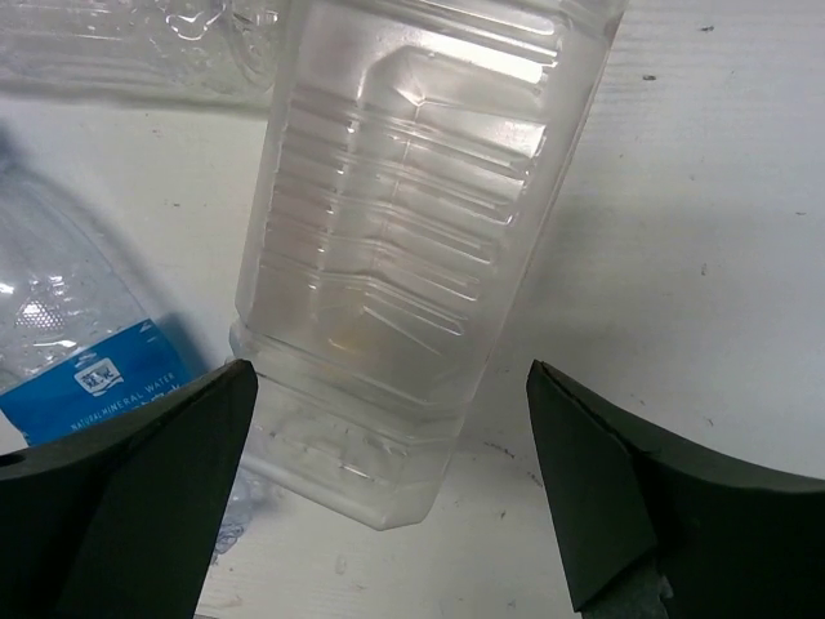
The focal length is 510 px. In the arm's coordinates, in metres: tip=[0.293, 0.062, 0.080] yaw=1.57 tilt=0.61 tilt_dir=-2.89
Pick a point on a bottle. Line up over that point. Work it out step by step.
Bottle: at (428, 116)
Going straight down, the gripper lands at: (427, 308)
Gap right in the image ≈ 0.000 m
Gap up in the image ≈ 0.076 m
Image right, in the arm's axes = (cos(yaw), sin(yaw)) = (cos(1.57), sin(1.57)) = (0.001, 1.000)
Image up, in the arm's axes = (-sin(yaw), cos(yaw)) = (-1.000, 0.001)
Move = gap right × image right + gap up × image up = 0.000 × (0.001, 1.000) + 0.076 × (-1.000, 0.001) = (-0.076, 0.000) m
Target = tip + move = (0.293, 0.062) + (-0.076, 0.000) = (0.217, 0.062) m
Length of the move = √((-0.076)² + 0.000²) = 0.076 m
Lined up already (within 0.02 m)? 0.076 ≥ 0.02, so no
